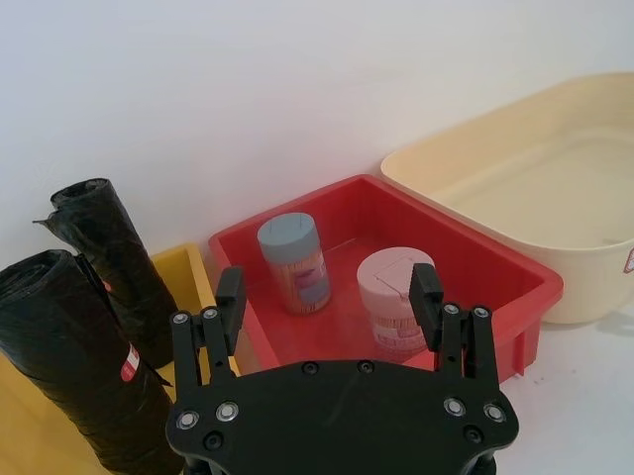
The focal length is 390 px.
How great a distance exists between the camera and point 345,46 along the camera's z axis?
355mm

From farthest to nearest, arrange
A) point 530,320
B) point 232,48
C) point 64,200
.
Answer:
point 232,48
point 64,200
point 530,320

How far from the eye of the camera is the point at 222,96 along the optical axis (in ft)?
1.10

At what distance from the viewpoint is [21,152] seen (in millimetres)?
288

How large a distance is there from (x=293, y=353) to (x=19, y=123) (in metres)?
0.27

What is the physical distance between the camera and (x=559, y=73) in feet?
1.58

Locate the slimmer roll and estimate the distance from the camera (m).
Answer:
(104,246), 0.281 m

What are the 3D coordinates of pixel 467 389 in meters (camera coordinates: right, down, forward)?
(0.044, 0.044, 0.112)

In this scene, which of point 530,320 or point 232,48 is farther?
point 232,48

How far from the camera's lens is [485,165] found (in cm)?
47.3

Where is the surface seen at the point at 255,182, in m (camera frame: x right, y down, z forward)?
(-0.059, -0.054, 0.378)

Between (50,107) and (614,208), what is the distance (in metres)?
0.51

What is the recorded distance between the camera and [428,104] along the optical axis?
0.42 meters

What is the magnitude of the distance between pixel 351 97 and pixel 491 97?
0.611 ft

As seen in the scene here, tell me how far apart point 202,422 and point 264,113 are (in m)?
0.30

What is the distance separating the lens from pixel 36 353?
0.18 meters

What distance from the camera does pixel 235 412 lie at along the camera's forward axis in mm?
106

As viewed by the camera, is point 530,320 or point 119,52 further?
point 119,52

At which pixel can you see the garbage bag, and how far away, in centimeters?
[60,347], 18.5 centimeters
